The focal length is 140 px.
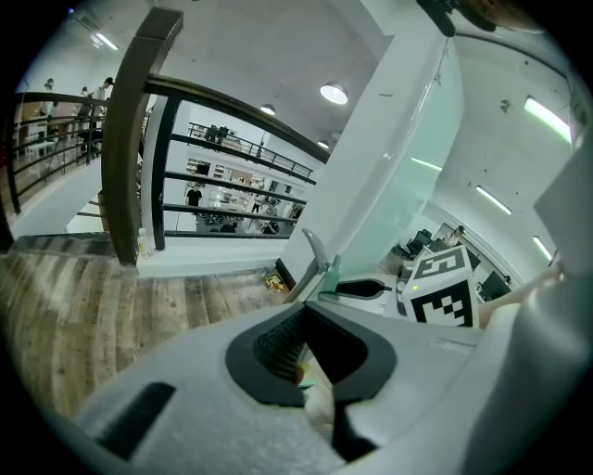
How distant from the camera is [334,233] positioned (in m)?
0.788

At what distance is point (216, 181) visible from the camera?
67.5 centimetres

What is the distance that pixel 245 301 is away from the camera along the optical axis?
80.9cm

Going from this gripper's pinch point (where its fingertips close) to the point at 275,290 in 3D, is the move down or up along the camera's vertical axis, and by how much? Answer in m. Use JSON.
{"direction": "down", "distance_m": 0.360}

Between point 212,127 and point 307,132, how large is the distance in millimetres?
3733

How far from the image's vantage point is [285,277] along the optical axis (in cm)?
108.7

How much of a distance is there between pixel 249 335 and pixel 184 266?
93.7cm

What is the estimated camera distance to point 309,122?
4.638m

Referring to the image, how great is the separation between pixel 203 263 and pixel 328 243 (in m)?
0.791

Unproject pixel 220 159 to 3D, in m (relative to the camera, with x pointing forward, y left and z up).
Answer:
(4.726, 3.175, 3.037)

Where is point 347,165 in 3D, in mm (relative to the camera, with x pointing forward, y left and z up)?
(728, -269, 398)

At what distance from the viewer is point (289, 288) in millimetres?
1047

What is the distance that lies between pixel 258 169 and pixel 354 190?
622.4 cm

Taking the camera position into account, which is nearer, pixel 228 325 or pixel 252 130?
pixel 228 325

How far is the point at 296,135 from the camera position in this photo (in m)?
0.734

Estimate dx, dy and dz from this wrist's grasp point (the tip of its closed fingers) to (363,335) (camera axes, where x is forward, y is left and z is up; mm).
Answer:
(-51, -24, 3)

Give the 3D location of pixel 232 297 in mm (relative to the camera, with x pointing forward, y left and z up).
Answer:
(789, 433, -392)

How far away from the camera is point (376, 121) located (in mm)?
582

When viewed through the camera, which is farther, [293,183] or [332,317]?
[293,183]

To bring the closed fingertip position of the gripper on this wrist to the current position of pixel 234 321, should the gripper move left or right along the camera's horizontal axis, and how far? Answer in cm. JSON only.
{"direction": "left", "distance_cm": 4.8}

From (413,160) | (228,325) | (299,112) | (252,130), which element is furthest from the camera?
(252,130)

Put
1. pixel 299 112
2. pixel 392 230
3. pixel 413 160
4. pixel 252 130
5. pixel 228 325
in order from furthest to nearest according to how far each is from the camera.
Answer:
pixel 252 130
pixel 299 112
pixel 392 230
pixel 413 160
pixel 228 325

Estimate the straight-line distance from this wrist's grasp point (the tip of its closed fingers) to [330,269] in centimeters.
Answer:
9.9

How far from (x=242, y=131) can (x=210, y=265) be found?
612.2cm

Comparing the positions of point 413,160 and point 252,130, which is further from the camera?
point 252,130

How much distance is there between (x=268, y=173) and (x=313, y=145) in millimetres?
6061

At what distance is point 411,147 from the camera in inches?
21.47
